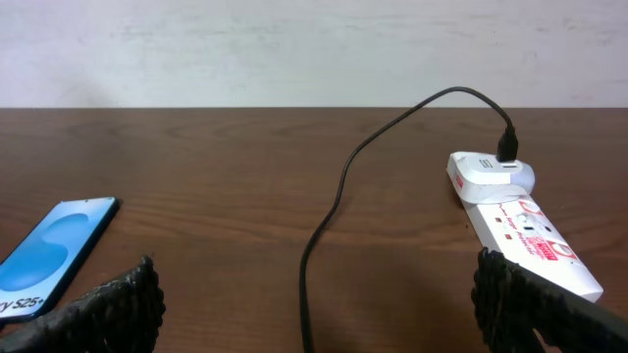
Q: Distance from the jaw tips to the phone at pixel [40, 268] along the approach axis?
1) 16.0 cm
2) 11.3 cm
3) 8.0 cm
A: 1) 16.0 cm
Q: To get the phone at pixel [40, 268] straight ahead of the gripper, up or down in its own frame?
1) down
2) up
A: 1) down
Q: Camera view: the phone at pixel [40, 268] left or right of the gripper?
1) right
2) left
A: 2) left
